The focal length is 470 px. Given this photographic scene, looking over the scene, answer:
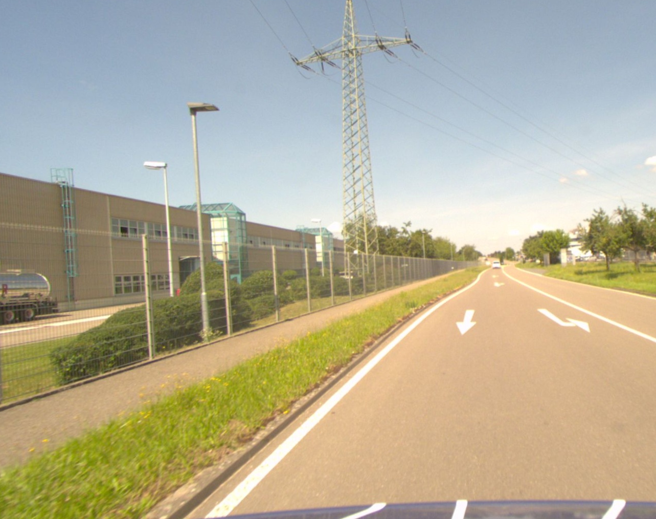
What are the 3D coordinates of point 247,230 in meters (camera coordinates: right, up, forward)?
(-9.79, 3.88, 69.70)

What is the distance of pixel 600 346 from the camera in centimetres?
785

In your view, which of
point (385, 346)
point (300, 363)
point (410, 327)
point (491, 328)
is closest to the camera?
point (300, 363)

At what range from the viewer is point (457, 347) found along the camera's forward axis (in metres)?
8.78

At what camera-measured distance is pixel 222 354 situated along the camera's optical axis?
9808 mm

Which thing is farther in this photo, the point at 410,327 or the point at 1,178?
the point at 1,178

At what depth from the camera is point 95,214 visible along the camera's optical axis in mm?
48620

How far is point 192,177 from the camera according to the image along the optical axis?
35.5 feet

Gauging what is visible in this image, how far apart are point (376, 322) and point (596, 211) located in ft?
114

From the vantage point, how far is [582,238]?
3843 cm

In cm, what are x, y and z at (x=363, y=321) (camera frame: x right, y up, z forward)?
(99, -157, 1196)

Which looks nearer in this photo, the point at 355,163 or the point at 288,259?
the point at 288,259

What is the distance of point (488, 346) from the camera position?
8.65 meters

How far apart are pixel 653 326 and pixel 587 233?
31.9 meters

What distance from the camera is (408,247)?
173 feet

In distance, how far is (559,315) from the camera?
1269 centimetres

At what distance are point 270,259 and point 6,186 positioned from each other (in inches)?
1359

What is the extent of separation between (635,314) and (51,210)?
145 ft

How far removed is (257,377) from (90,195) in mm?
46133

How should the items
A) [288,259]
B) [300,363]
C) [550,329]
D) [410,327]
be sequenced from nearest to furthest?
[300,363] → [550,329] → [410,327] → [288,259]

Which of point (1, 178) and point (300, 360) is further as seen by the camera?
point (1, 178)

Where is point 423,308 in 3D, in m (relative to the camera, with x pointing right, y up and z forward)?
(3.25, -1.64, 15.27)

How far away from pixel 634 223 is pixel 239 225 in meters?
50.1
